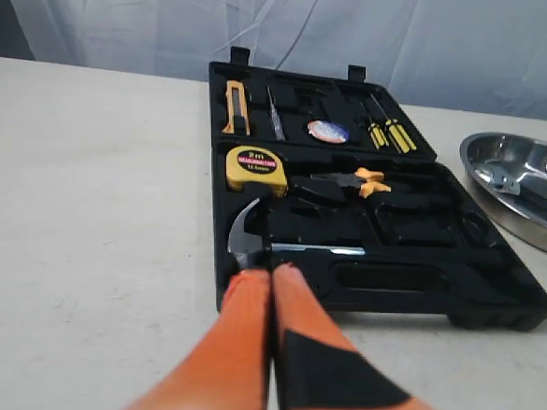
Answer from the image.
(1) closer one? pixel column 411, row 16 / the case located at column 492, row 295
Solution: The case located at column 492, row 295
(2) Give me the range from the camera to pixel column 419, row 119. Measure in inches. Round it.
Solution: Roughly 28 inches
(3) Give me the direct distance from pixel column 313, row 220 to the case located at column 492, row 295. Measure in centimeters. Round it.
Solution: Roughly 15 centimeters
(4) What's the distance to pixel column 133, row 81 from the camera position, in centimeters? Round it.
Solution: Roughly 62 centimeters
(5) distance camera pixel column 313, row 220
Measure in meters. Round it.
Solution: Roughly 0.41 meters
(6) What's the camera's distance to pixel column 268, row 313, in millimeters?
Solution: Roughly 95 millimeters
